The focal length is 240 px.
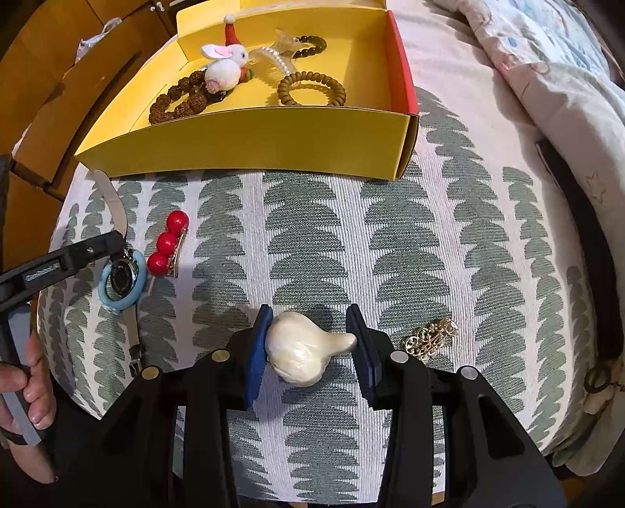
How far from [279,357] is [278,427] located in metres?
0.084

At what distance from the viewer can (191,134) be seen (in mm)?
131

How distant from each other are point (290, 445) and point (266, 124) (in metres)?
0.197

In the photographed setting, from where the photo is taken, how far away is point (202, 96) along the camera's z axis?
0.184 meters

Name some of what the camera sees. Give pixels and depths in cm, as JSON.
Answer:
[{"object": "yellow box", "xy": [250, 144], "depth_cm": 13.7}]

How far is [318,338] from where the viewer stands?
0.090m

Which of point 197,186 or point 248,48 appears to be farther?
point 248,48

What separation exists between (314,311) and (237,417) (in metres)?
0.093

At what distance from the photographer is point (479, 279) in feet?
0.423

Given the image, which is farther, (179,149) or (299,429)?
(179,149)

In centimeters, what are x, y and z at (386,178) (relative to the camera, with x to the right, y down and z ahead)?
(4.8, -4.5, 14.1)

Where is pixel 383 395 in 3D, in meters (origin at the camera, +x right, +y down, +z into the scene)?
(0.023, 0.045, 0.063)

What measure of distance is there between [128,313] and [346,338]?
191 millimetres

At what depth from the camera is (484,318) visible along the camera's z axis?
122 mm

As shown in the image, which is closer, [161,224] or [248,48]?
[161,224]

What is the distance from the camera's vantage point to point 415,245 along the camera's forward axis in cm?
14.1

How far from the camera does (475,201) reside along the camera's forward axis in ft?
0.467

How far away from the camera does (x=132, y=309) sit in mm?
166
